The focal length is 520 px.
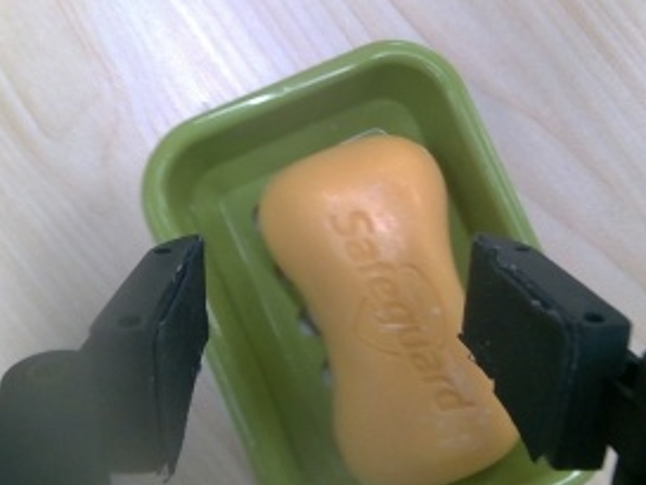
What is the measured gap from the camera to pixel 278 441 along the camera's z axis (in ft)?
0.473

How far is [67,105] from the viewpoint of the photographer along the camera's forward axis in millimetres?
165

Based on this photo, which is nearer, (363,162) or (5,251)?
(363,162)

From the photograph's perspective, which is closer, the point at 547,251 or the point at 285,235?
the point at 285,235

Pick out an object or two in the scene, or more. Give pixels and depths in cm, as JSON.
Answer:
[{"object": "green soap dish", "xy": [199, 183], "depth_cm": 14.9}]

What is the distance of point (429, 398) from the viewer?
0.413 ft

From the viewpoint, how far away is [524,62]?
7.12 inches

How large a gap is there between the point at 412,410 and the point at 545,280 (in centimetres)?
5.8

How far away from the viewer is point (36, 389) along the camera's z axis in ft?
0.198

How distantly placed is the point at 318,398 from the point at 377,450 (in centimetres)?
3.5

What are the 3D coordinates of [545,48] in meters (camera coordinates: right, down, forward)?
(0.077, -0.067, 0.182)

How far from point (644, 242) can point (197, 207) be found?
0.150 m

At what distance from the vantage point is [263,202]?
0.137 metres

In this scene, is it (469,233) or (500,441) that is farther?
(469,233)

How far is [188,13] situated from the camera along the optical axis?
0.170 metres

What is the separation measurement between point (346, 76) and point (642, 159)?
0.114 metres

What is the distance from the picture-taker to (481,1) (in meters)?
0.180

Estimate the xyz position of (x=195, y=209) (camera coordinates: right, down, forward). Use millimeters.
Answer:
(-39, -10, 153)
